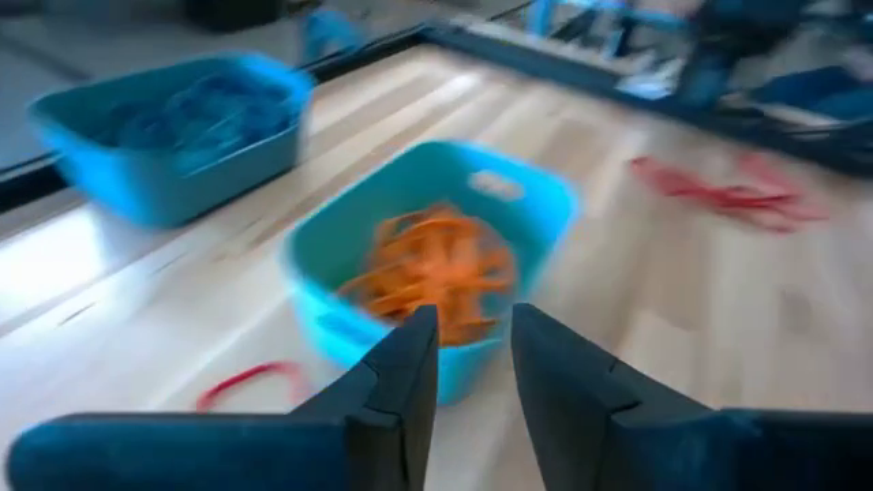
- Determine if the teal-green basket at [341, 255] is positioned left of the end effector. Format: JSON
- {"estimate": true}
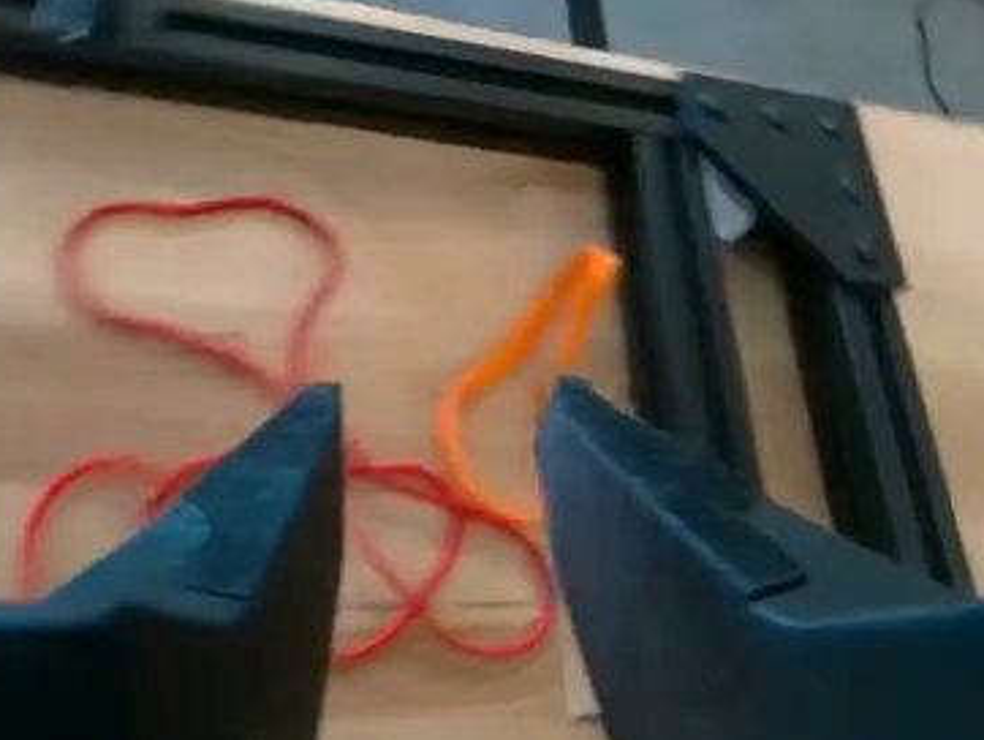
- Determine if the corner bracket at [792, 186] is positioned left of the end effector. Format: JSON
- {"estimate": false}
